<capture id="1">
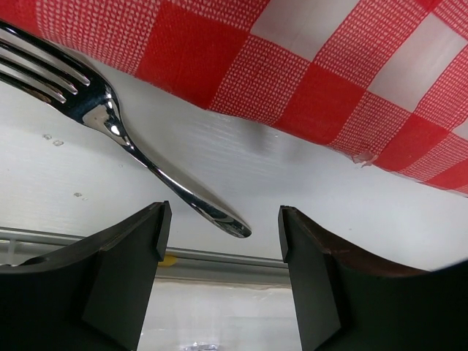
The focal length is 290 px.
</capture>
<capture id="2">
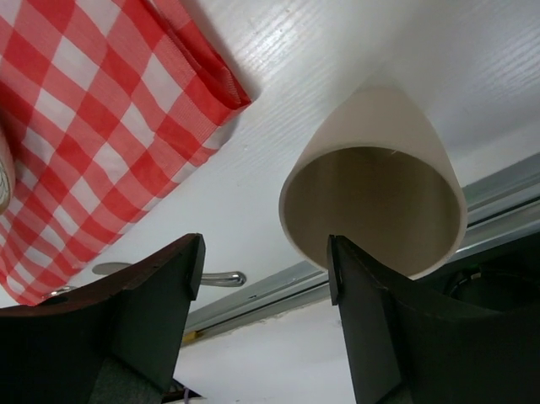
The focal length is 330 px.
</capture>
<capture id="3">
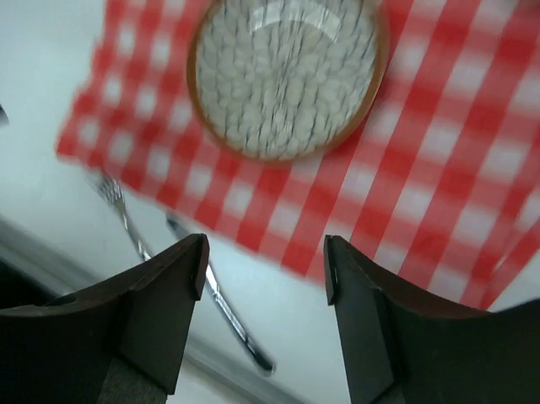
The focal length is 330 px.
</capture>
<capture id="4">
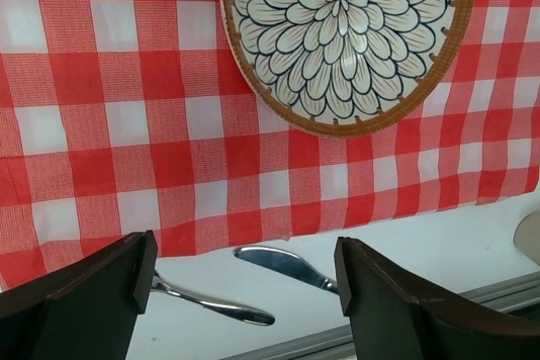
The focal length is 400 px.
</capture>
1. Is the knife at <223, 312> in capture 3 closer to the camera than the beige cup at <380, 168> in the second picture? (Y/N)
N.
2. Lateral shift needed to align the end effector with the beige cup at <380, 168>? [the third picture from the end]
7.3 cm to the right.
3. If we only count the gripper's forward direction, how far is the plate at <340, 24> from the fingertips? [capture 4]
21.9 cm.
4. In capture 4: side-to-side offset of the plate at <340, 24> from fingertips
6.7 cm to the right.
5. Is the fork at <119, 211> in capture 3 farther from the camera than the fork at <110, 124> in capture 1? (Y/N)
Y.
